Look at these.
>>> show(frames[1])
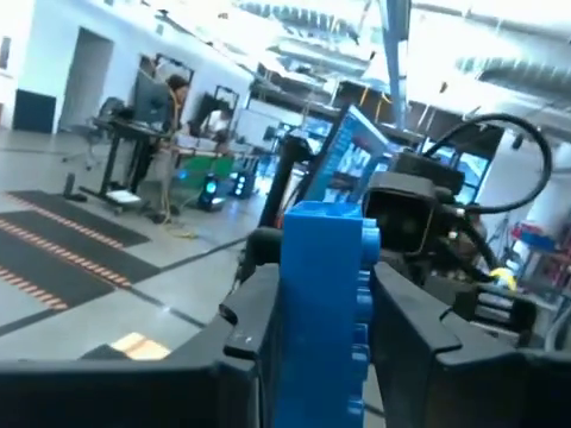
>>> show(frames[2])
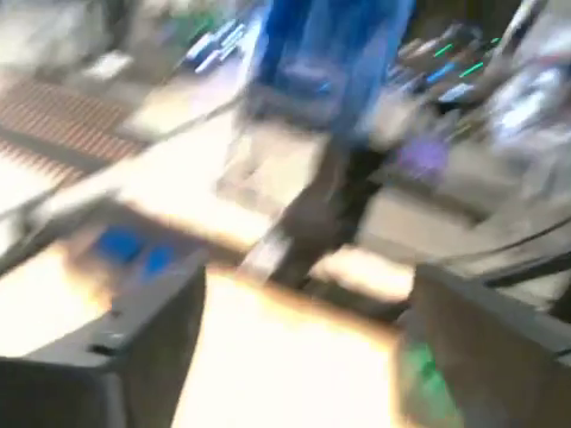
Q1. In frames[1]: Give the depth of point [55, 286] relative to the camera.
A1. Approximately 2.48 m.

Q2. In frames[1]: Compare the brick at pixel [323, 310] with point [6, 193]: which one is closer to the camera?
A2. The brick at pixel [323, 310].

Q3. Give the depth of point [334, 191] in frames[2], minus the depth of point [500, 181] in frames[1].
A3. -4.02 m.

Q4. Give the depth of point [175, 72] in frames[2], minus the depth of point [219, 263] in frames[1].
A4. 0.73 m.

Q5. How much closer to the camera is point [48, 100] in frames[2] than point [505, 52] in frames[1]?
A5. 0.49 m.

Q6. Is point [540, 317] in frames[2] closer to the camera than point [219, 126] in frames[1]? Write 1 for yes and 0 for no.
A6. 1

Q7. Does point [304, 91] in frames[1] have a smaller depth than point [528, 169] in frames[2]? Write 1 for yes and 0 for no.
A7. 0

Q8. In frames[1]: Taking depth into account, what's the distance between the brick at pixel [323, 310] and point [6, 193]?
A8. Approximately 4.43 m.

